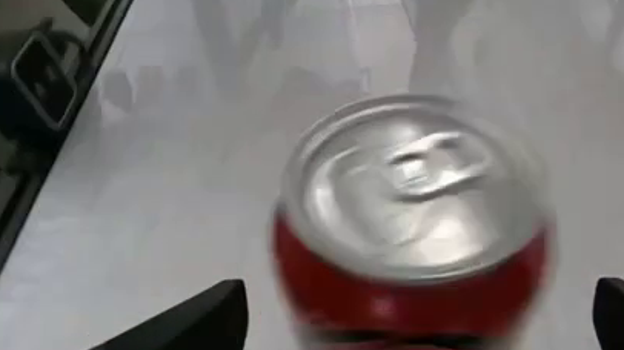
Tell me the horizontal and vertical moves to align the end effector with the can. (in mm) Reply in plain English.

Shift 4 mm to the left and 18 mm up.

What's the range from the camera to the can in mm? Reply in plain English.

101 mm, roughly.

